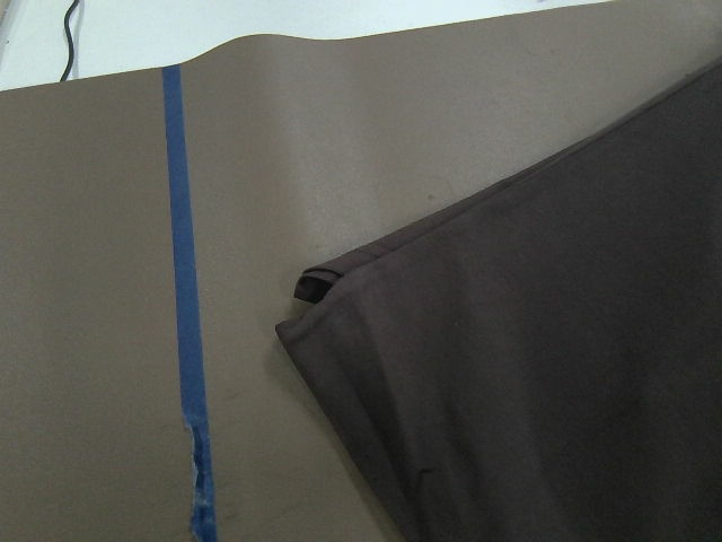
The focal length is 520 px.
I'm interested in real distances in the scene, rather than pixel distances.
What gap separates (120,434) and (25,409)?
4.2cm

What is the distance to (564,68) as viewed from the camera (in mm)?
297

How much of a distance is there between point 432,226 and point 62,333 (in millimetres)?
173

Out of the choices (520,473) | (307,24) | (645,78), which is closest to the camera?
(520,473)

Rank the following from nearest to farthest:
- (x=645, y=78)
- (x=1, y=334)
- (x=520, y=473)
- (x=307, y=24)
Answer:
(x=520, y=473) → (x=1, y=334) → (x=645, y=78) → (x=307, y=24)

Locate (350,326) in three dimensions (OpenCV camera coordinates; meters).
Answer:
(-0.005, 0.023, 0.226)

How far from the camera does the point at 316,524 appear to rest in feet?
0.644

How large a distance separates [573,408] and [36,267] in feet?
0.807

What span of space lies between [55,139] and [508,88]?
0.245m

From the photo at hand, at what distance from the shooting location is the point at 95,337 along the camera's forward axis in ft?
0.748

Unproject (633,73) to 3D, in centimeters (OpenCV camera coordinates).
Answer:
(15.4, -11.3, 29.6)

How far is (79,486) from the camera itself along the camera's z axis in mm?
202

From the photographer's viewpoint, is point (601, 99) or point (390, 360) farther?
point (601, 99)

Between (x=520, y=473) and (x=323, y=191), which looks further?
(x=323, y=191)

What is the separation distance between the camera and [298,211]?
25.6 centimetres

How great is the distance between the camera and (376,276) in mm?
239

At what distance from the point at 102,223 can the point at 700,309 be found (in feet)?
0.914

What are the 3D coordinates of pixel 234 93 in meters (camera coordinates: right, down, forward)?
(-0.070, -0.099, 0.288)

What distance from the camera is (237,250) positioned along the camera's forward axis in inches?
9.70

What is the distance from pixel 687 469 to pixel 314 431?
0.481 ft

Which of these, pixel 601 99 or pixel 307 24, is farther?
pixel 307 24

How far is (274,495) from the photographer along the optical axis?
20.1cm

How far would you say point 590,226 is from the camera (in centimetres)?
25.2
